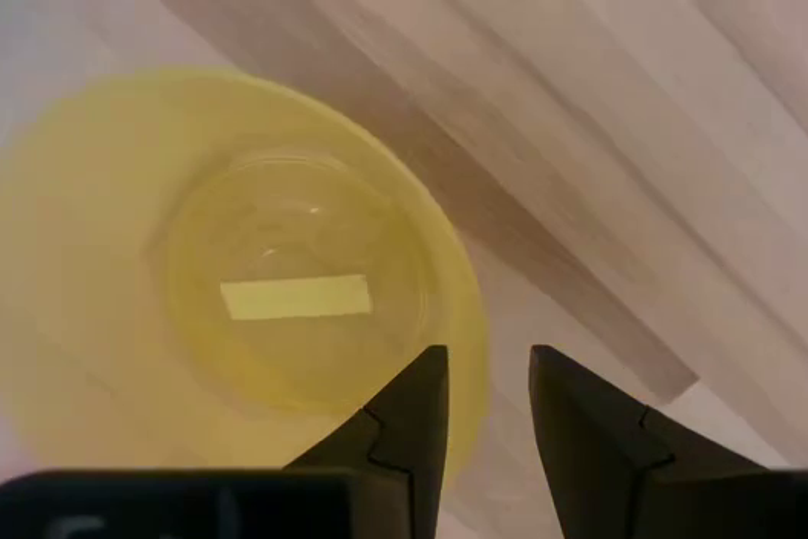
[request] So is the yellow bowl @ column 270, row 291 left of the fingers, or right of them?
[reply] left
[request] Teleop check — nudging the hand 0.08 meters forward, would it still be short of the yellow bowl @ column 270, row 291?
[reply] no
